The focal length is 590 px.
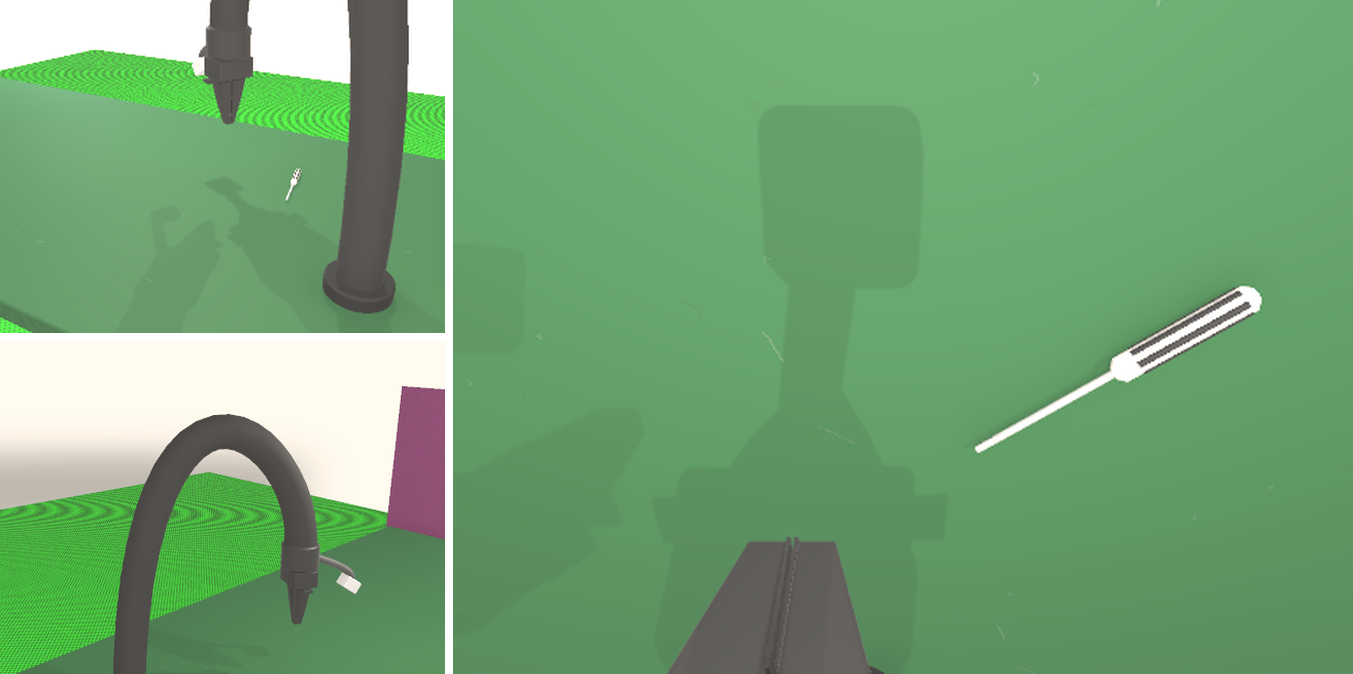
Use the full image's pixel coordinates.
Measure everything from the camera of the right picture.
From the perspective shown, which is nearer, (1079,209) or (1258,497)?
(1079,209)

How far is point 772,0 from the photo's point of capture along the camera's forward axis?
16.9 cm

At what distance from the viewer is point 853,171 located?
0.197m

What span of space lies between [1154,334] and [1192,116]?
8.5 cm

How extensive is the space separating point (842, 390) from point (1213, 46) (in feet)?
0.583

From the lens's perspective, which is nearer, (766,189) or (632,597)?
(766,189)

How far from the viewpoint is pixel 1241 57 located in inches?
7.26

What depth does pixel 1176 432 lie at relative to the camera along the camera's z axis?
274 mm

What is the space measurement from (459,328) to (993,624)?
31.1 cm

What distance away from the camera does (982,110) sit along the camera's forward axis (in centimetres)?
18.9

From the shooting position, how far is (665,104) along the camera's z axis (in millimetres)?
182

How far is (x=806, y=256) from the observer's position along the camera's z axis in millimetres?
214

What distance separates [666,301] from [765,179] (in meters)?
0.062

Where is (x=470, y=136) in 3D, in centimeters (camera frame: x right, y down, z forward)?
(-13.5, -6.3, 18.4)

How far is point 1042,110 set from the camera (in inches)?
7.48

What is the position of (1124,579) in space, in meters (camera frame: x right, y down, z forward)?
(0.125, 0.138, 0.336)

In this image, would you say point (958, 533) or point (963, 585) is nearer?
point (958, 533)
